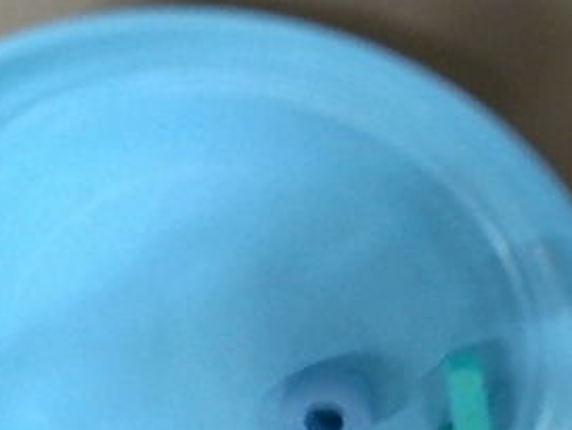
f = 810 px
1. Where along the depth axis is the spot at pixel (242,179), counting from the camera, in cm?
19.0 cm
2. Guess how far the spot at pixel (112,328) is from the lens. Measure in cm.
20.9 cm
3. what is distance of the spot at pixel (57,183) to the camera
Measure in cm.
19.3 cm
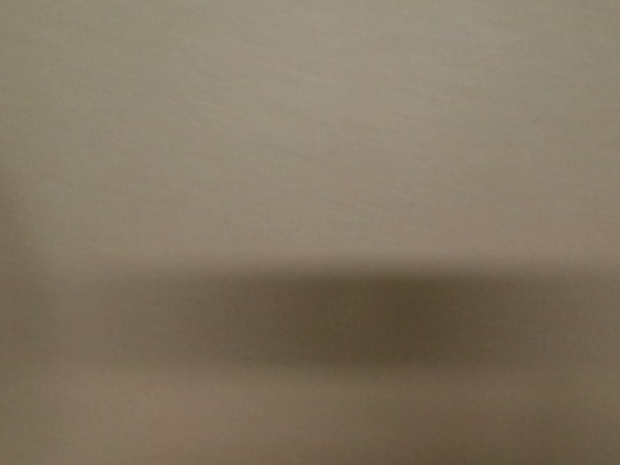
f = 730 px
4. Where along the depth axis is the spot at pixel (247,390), counting from the camera, in cm?
22.1 cm
5. Guess how far the spot at pixel (23,42) is from the lens. Measure in cm.
21.8 cm
6. what is distance of the spot at pixel (575,2) to the camera
Measure in cm.
20.7 cm
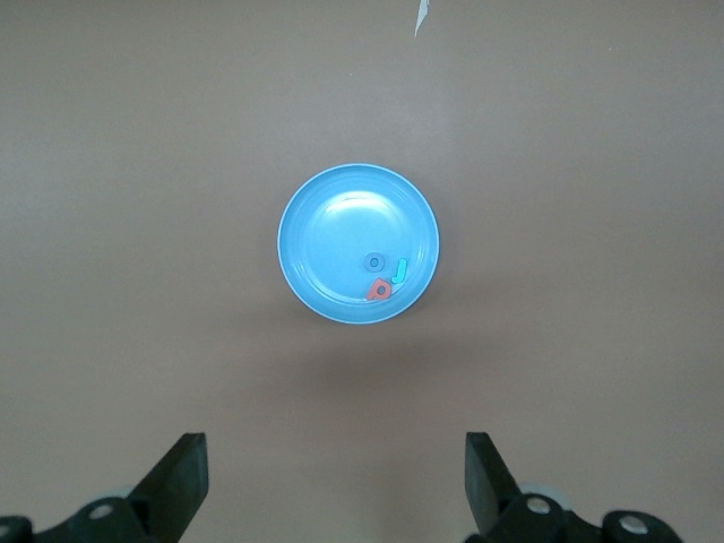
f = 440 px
7. Where along the depth axis is the spot at pixel (225,401), counting from the camera, in cm?
59.9 cm
8. Guess how far the spot at pixel (574,128) is from the lens. Measure in cm.
53.2 cm
9. what is distance of the spot at pixel (516,377) to the camera
Measure in cm.
58.5 cm
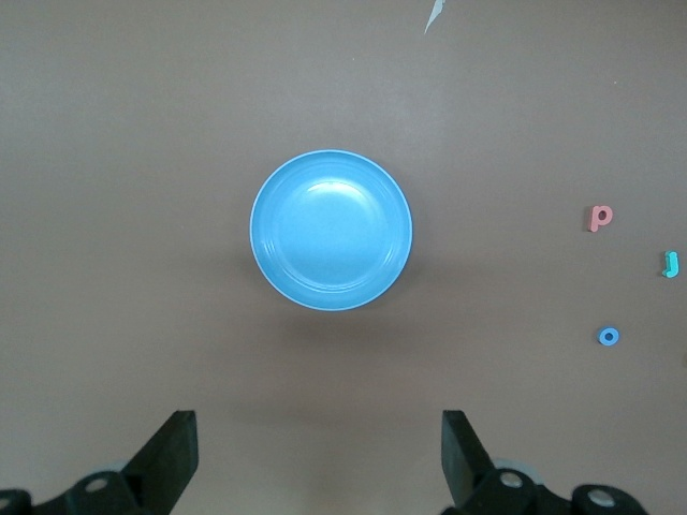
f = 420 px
10. Where along the depth axis is the spot at pixel (48,367), counting from the camera, in cm?
57.7 cm
11. Guess how far the spot at pixel (247,174) is from the lens. Measure in cm.
51.8 cm
12. what is distance of the spot at pixel (46,218) to the camera
Measure in cm.
53.6 cm
